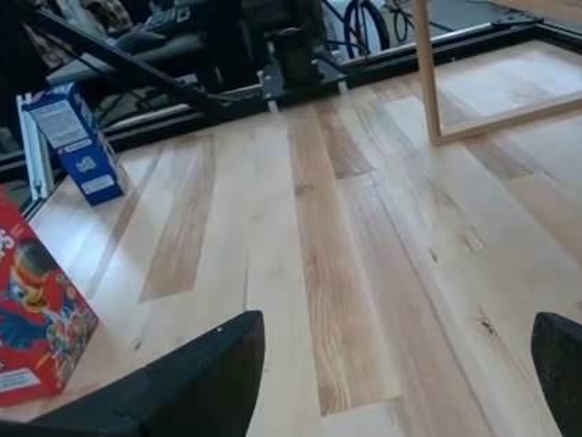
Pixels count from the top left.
<question>How far left or right should I steer the arm to line up with the red box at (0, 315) in centimeters? Format: JSON Positive means right.</question>
<answer>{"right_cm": -22.1}</answer>
<question>How far must you still advance to be level with the red box in centimeters? Format: JSON</question>
<answer>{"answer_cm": 13.8}</answer>
